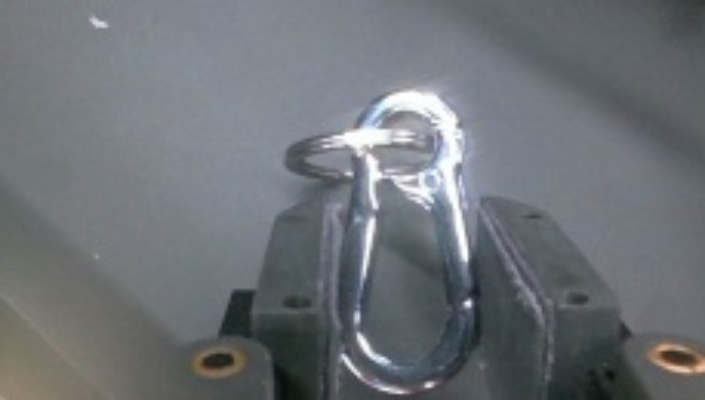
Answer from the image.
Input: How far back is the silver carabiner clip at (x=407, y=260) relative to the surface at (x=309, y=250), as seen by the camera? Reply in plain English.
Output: 3.0 centimetres behind.
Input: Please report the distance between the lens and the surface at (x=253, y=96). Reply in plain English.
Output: Roughly 14.2 centimetres from the viewpoint.
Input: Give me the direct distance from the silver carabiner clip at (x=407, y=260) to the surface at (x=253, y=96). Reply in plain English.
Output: Around 5.1 centimetres, point to point.
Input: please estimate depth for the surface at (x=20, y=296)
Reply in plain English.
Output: 13.5 centimetres, roughly.
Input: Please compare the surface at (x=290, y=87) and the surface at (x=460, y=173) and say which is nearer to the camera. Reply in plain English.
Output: The surface at (x=460, y=173) is closest.
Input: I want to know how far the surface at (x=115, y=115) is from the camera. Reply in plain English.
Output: Roughly 14.2 centimetres.
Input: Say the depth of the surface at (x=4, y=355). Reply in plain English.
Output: It's about 13.2 centimetres away.
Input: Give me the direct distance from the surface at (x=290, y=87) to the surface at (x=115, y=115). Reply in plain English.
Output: Estimated: 3.8 centimetres.
